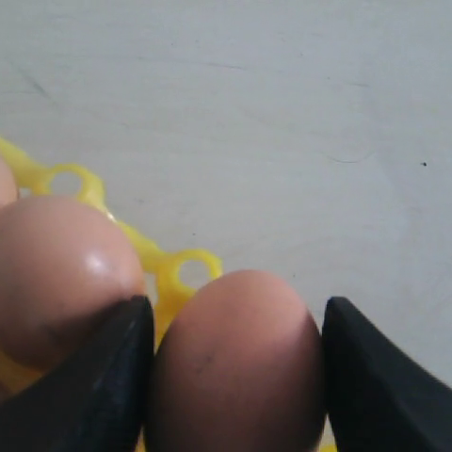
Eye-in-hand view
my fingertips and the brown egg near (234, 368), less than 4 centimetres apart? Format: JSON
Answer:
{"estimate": true}
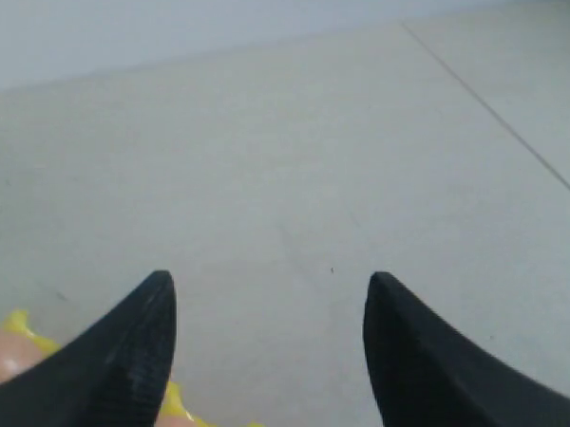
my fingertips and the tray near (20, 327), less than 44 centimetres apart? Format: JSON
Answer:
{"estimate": true}
